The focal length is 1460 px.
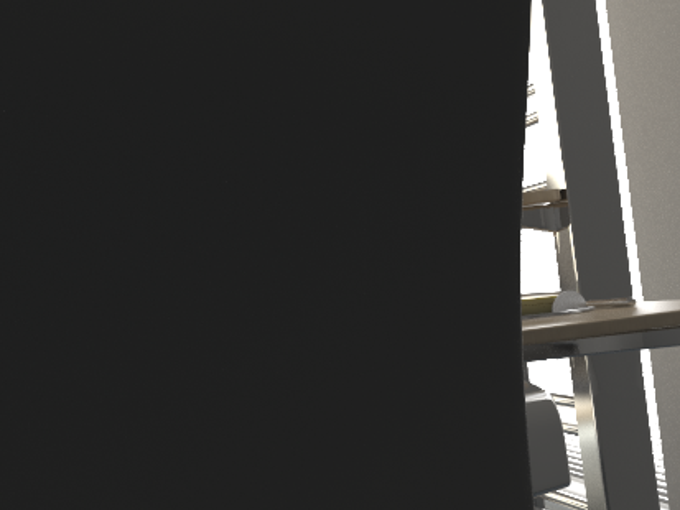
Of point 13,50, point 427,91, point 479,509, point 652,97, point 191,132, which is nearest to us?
point 13,50

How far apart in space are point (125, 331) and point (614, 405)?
43.7 inches

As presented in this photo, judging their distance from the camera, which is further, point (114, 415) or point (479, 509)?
point (479, 509)

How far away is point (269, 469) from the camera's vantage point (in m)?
0.97

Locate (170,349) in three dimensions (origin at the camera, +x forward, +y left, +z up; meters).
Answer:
(0.94, 0.11, -0.06)

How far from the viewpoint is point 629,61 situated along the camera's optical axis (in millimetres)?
3809

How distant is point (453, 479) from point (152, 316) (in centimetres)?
25

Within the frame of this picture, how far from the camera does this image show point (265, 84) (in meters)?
0.93

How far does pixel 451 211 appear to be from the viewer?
1011mm

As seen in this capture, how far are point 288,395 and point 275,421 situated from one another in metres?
0.02

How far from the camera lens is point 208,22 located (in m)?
0.90

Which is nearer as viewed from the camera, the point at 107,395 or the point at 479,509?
the point at 107,395

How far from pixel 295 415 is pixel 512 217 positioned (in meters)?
0.21

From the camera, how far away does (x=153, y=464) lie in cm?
94

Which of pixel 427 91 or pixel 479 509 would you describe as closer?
pixel 427 91

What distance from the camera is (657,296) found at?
3.81m

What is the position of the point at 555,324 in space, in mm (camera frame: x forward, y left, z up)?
(1486, -216, -71)

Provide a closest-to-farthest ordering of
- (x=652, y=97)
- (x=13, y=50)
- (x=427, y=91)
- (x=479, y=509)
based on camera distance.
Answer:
(x=13, y=50) < (x=427, y=91) < (x=479, y=509) < (x=652, y=97)

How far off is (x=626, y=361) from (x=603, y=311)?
0.27 m

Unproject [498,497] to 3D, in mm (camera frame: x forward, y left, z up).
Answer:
(1047, -112, -173)

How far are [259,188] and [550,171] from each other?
1070mm

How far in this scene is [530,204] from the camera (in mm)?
1941

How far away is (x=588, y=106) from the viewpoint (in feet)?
6.30
